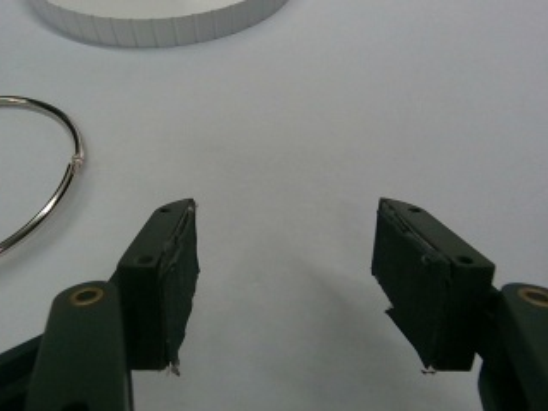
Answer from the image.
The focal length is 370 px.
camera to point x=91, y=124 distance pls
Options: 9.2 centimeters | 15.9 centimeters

15.9 centimeters

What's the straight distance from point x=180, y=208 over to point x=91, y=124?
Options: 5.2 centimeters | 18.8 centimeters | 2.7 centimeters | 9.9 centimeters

9.9 centimeters

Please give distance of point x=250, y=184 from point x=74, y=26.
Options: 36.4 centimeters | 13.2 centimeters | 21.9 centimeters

13.2 centimeters

